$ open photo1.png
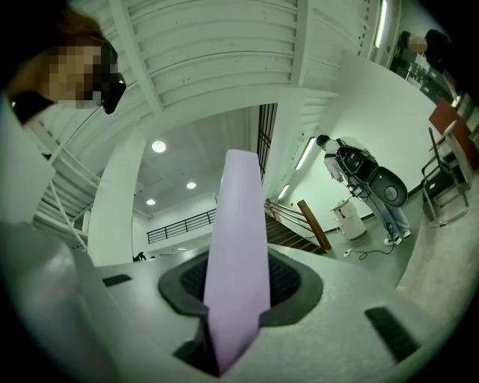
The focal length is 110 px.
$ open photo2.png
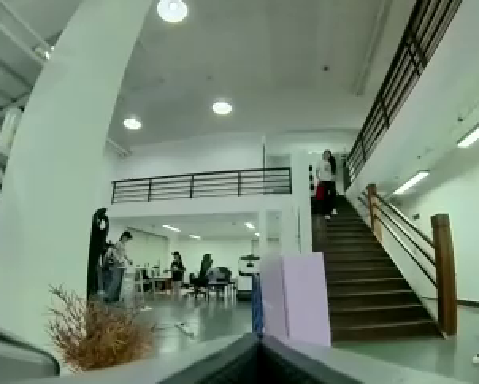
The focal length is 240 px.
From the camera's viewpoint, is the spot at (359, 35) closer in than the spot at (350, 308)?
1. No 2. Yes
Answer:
1. No
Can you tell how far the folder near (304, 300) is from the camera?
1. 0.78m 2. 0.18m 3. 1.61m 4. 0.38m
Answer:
2. 0.18m
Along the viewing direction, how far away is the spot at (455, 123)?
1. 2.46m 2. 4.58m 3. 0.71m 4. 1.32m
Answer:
1. 2.46m
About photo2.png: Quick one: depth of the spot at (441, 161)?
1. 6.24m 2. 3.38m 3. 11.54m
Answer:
2. 3.38m
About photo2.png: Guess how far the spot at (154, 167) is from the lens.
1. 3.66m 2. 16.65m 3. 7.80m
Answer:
3. 7.80m
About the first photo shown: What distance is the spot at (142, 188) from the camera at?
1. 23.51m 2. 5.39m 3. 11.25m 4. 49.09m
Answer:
2. 5.39m
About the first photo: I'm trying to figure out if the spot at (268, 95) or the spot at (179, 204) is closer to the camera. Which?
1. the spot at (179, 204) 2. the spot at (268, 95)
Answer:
2. the spot at (268, 95)
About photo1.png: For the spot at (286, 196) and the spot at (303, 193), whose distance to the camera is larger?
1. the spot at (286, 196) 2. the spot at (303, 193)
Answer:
1. the spot at (286, 196)
